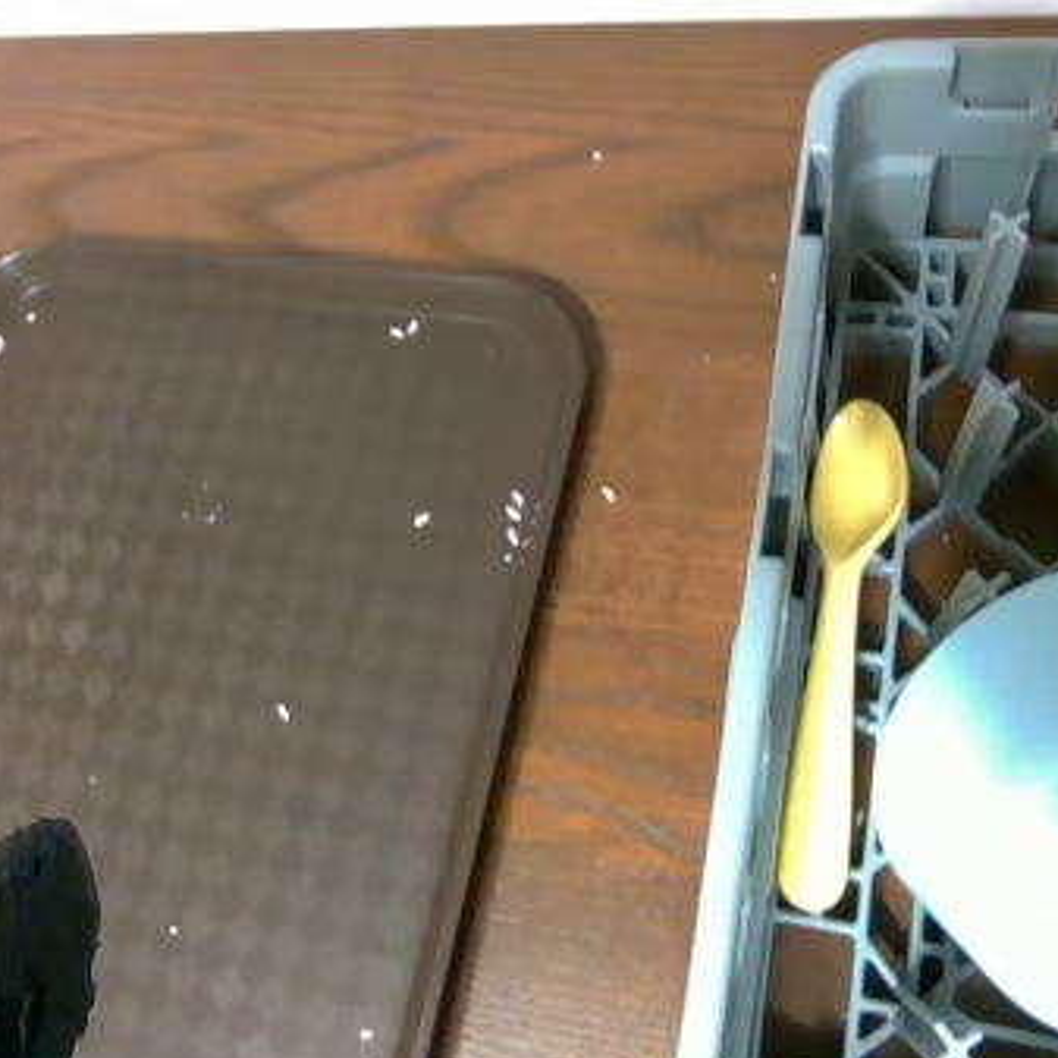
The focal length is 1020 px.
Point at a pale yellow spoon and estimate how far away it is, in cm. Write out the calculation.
Position in the image: (858, 491)
Opposite edges: (822, 909), (866, 403)
Size in pixels = √((866 - 822)² + (909 - 403)²) = 508 px
Physical size ≈ 15.8 cm
Depth = focal length · physical size / size in pixels = 1020 · 15.8 / 508 = 31.7 cm
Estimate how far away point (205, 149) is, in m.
0.475
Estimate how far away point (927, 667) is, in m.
0.252
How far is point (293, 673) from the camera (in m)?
0.379
